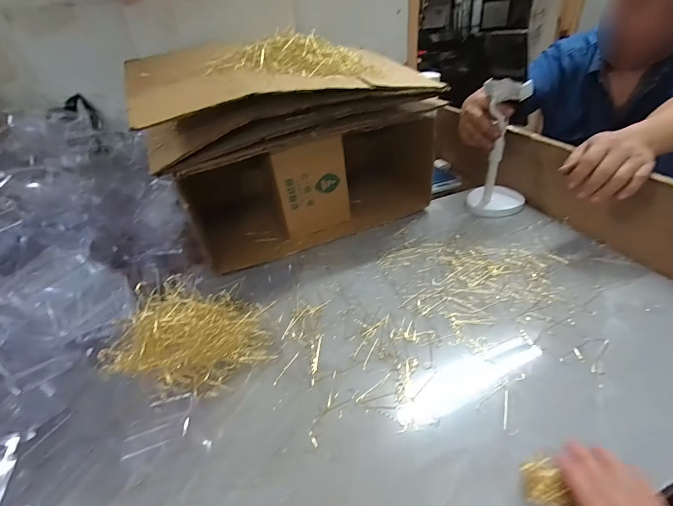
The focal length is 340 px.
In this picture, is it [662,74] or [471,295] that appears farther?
[662,74]

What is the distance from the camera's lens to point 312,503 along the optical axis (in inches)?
13.51

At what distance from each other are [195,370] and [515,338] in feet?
1.439

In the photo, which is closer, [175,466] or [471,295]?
[175,466]

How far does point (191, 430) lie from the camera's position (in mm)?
413

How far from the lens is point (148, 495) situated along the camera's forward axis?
0.369 metres

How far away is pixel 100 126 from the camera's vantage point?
79.9cm

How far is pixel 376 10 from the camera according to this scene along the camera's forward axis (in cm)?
96.0

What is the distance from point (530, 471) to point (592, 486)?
0.164 feet

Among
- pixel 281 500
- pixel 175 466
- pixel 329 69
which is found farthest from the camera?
pixel 329 69

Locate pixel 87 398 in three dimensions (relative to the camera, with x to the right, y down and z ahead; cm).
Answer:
(-30.7, 17.9, 42.2)

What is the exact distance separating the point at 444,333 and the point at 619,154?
1.326ft

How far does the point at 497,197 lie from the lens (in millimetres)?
783

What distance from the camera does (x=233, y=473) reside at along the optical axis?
37.9 centimetres

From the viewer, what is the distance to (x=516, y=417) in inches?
15.65

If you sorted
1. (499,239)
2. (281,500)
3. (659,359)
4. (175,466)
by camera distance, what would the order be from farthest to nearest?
1. (499,239)
2. (659,359)
3. (175,466)
4. (281,500)

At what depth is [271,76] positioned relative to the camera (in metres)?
0.556

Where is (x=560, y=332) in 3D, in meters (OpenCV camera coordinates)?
(0.320, 0.113, 0.490)

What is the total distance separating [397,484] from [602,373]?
0.299m

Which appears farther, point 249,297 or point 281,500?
point 249,297

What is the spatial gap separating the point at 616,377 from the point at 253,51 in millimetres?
735

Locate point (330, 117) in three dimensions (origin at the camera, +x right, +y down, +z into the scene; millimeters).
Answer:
(-11, -235, 595)

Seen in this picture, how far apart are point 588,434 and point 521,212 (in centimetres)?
49.9
